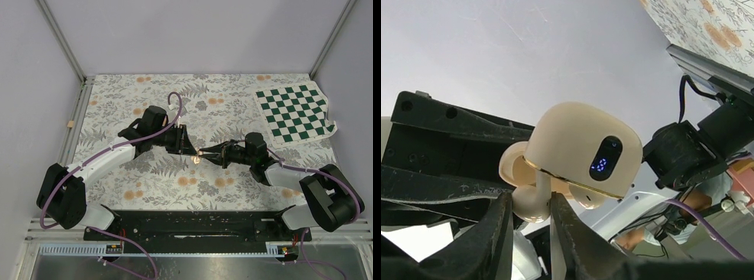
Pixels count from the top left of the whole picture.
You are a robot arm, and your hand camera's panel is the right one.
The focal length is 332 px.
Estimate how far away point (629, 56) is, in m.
0.72
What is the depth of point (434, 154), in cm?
22.5
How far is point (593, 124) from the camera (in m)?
0.13
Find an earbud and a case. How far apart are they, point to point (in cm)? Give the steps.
Earbud: pixel (528, 209), depth ≈ 13.5 cm
Case: pixel (574, 140), depth ≈ 12.6 cm
Difference across the image ≈ 3.3 cm
Depth difference = 13.5 - 12.6 = 0.9 cm
Total distance = sqrt(difference across the image^2 + depth difference^2) = sqrt(3.3^2 + 0.9^2) = 3.4 cm
